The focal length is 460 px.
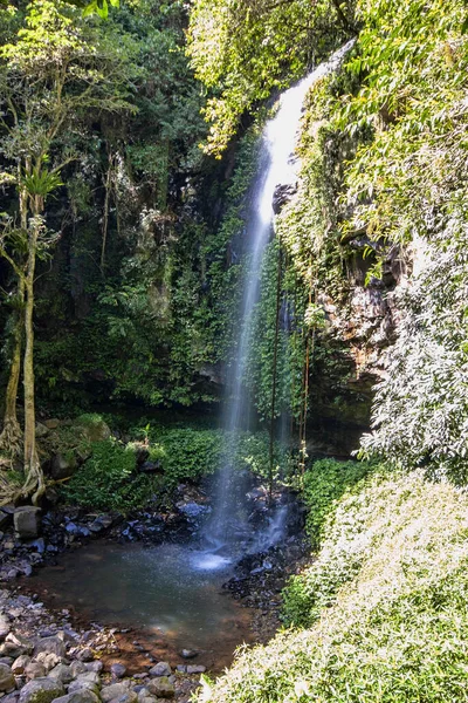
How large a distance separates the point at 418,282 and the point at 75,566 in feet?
19.3

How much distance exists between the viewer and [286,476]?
26.8 ft

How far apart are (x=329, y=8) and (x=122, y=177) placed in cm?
638

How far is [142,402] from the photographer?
10.9 meters

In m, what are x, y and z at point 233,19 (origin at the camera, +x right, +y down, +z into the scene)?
(-0.01, -4.29, 5.93)

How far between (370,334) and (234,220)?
453 cm

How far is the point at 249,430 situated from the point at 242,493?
148 centimetres

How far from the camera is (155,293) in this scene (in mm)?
10477

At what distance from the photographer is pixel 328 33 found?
6.25 m

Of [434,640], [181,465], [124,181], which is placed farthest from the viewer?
[124,181]

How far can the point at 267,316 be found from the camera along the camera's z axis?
8844mm

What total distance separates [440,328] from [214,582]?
4.45m

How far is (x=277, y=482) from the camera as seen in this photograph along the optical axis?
823cm

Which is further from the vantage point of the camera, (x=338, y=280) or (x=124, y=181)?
(x=124, y=181)

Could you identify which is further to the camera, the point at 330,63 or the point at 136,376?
the point at 136,376

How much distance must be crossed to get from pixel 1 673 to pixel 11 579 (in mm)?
2331

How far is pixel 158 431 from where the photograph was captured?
10320 millimetres

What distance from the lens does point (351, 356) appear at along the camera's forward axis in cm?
732

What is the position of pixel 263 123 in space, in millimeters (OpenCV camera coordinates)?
(643, -4905, 9898)

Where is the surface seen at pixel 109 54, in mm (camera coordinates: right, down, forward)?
(-2317, -5515, 8539)

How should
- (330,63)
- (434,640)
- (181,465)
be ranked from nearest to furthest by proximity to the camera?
(434,640)
(330,63)
(181,465)

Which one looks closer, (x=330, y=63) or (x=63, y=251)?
(x=330, y=63)

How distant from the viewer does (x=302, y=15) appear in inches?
236
